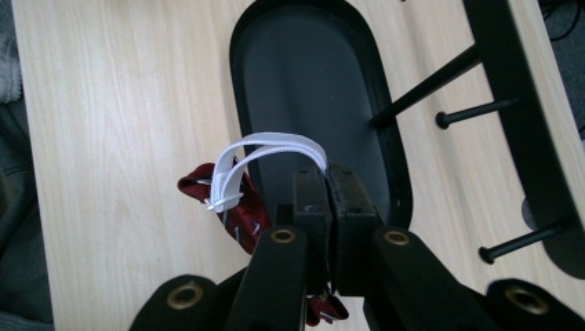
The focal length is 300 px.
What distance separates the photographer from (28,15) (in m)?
0.298

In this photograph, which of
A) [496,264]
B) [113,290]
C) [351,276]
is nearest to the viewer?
[351,276]

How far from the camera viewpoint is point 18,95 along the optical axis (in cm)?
36.9

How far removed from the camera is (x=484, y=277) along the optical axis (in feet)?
1.070

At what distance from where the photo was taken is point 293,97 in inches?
12.58

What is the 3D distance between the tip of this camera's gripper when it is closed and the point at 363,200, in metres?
0.032

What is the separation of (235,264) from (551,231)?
0.244 m

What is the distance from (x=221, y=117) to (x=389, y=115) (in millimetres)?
168

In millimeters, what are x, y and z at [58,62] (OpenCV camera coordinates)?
(-232, -103, 296)

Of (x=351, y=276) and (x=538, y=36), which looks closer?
(x=351, y=276)

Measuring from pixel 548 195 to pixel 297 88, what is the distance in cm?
23.4

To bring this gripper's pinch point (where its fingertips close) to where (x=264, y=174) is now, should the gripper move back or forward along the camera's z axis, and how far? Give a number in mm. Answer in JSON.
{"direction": "forward", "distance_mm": 194}

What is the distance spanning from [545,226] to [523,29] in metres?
0.342

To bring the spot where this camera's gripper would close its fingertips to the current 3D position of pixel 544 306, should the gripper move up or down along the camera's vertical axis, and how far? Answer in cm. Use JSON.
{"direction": "down", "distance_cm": 1.7}

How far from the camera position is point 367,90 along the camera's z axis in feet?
1.085

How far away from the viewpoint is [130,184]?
0.290 m

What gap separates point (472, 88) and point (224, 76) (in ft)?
0.947

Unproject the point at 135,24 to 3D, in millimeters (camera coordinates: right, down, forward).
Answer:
(-163, -149, 311)

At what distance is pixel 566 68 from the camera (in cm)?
116.0

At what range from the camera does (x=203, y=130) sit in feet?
1.005

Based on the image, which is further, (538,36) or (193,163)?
(538,36)

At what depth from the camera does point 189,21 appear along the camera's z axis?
0.319 m

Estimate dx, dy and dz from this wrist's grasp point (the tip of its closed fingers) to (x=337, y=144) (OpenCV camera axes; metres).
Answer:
(0.040, -0.032, 0.207)

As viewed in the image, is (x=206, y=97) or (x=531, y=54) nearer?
(x=206, y=97)

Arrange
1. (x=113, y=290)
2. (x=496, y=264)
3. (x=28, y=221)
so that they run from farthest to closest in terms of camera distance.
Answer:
(x=28, y=221)
(x=496, y=264)
(x=113, y=290)

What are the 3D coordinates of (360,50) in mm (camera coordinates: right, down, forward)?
(77, -129, 332)

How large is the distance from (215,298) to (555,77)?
48.5 centimetres
